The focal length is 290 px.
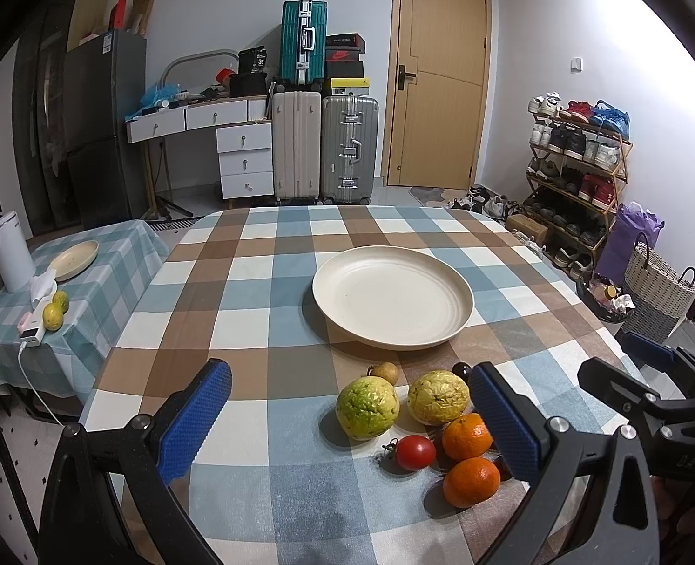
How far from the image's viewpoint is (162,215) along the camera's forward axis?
1922 millimetres

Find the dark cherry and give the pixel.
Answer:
(462,370)

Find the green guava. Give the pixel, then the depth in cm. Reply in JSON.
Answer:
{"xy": [366, 407], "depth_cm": 22.4}

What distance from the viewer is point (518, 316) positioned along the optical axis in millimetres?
388

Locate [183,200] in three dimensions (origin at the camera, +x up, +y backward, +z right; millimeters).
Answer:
(710, -2131, -1437)

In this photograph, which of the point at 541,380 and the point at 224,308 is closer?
the point at 541,380

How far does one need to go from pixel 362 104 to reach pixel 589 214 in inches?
67.34

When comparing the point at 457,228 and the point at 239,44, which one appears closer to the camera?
the point at 457,228

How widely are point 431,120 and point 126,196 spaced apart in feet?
9.134

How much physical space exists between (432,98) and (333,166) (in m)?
1.388

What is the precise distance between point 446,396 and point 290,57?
1999mm

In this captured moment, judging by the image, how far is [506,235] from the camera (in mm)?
639

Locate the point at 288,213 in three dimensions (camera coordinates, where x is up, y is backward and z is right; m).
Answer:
(0.162, -0.653, -0.140)

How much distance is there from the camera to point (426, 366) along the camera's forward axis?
313mm

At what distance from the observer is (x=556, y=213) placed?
1.558 m

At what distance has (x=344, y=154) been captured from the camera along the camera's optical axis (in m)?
1.799

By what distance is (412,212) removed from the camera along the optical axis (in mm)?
703

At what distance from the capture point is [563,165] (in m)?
1.471

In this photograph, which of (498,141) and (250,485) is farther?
(498,141)
